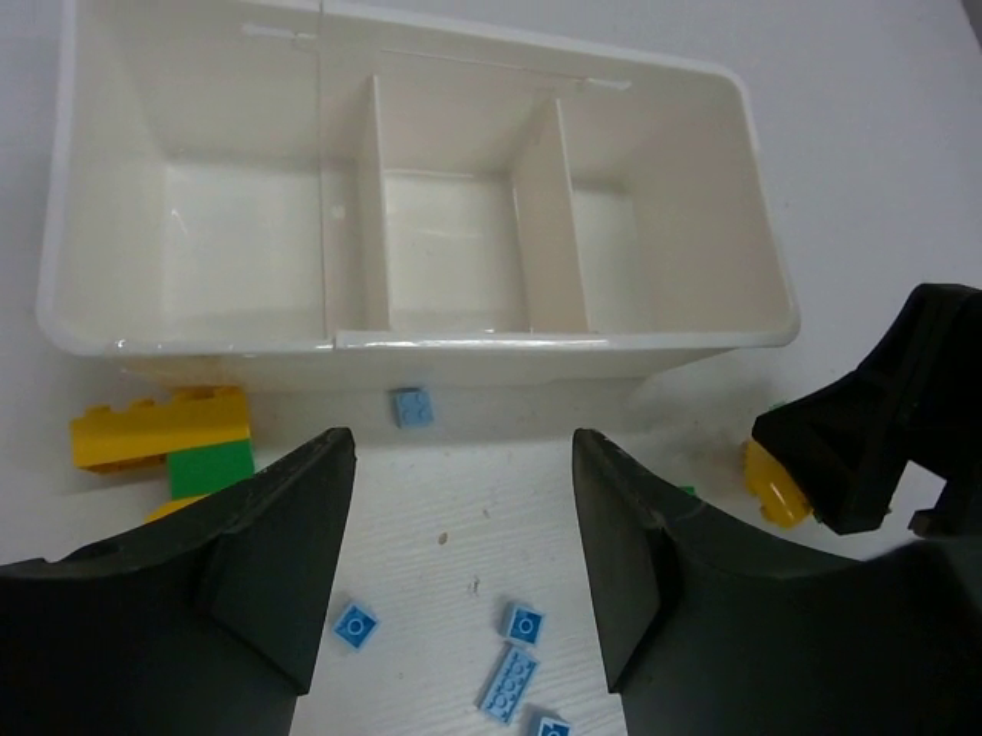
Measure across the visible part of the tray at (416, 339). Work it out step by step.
Physical size ≈ 28.1 cm
Opposite edges: (49, 196), (763, 196)
Size in the image = 763 − 49 = 714 px
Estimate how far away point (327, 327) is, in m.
0.29
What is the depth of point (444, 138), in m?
0.31
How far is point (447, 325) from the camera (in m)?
0.31
